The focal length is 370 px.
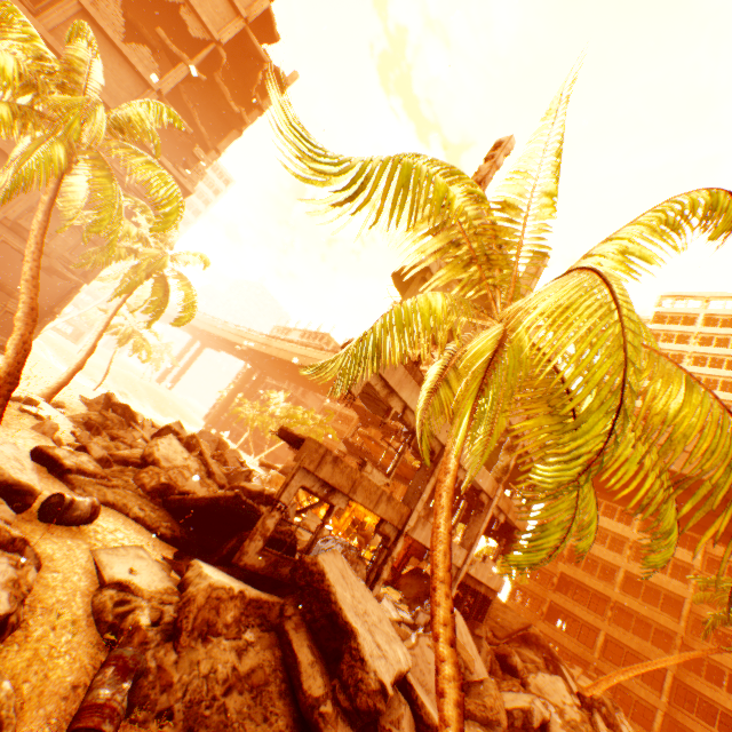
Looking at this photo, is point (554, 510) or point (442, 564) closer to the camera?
point (554, 510)

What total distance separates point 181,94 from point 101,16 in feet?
20.0

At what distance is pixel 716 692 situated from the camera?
3164cm

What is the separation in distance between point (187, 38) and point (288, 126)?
35.0 m

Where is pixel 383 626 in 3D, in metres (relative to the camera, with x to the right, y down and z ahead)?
(0.38, 5.52, 7.76)

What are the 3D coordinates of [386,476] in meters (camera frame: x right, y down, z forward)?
(0.58, 3.22, 10.68)

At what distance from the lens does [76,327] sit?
60.3 m

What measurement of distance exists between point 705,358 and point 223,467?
2171 inches

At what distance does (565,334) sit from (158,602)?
7323 mm

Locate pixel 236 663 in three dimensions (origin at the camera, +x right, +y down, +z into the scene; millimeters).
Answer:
(-2099, 4818, 5918)

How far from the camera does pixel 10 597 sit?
15.3 ft

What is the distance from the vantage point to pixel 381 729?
628 centimetres

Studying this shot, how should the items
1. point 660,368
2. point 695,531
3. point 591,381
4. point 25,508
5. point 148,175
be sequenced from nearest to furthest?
point 591,381, point 660,368, point 25,508, point 148,175, point 695,531

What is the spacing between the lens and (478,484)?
14.4 metres

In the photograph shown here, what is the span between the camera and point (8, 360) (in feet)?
31.7

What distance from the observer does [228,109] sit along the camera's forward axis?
30328 mm

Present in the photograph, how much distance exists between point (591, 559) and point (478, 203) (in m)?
50.3

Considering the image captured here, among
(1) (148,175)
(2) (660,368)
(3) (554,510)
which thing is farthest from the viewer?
(1) (148,175)

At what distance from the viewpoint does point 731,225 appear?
10.6ft

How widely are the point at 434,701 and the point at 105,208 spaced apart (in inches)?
651

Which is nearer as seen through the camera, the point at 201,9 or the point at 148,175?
the point at 148,175

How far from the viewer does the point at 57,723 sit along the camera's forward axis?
4348 mm

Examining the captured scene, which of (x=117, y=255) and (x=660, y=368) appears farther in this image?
(x=117, y=255)
